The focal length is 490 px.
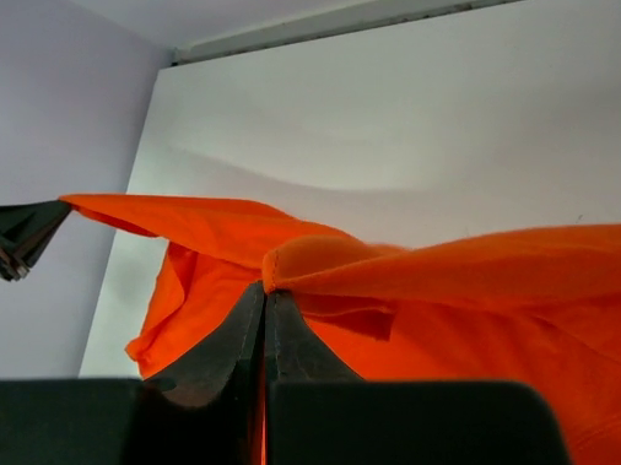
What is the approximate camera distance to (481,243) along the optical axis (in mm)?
260

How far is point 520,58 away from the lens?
0.338m

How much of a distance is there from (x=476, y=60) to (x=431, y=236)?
0.135 metres

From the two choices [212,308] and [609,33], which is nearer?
[609,33]

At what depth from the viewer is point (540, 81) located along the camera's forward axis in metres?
0.324

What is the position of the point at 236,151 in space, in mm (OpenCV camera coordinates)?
(-90, -98, 584)

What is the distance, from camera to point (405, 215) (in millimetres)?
381

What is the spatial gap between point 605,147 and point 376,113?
0.189 m

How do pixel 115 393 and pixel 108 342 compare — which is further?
pixel 108 342

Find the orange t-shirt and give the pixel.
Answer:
(469, 298)

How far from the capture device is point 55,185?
30.14 inches

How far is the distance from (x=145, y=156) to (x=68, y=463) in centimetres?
81.5

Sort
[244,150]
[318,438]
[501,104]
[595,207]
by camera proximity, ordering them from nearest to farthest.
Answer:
[318,438] → [595,207] → [501,104] → [244,150]

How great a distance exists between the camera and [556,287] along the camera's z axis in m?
0.259

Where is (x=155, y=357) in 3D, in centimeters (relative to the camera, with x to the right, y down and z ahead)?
(-19.7, 15.9, 60.8)

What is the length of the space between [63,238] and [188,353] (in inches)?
31.58

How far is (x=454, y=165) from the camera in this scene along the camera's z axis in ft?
1.177

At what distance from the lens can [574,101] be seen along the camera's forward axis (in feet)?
1.002
